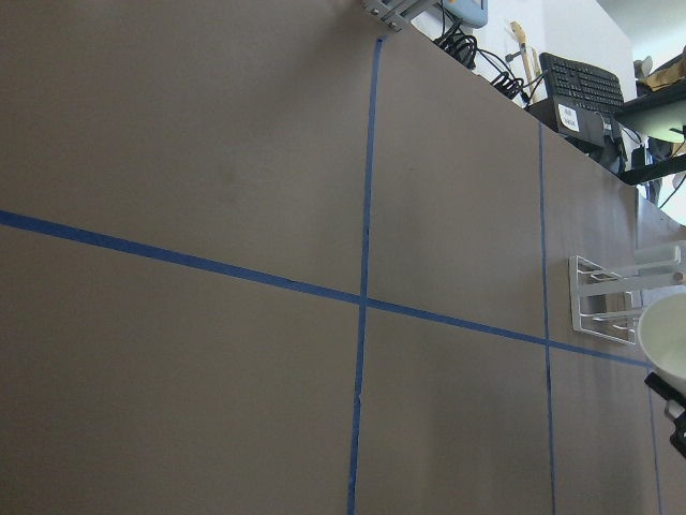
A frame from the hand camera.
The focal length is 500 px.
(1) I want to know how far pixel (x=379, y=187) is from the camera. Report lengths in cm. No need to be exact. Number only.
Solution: 60
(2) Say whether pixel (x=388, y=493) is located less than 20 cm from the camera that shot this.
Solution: no
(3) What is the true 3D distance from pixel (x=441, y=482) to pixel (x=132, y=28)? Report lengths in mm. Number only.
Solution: 574
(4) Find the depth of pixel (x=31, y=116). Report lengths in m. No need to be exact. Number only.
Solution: 0.37
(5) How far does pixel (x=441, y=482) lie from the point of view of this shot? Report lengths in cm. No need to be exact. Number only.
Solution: 59
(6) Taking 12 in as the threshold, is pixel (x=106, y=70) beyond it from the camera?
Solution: yes
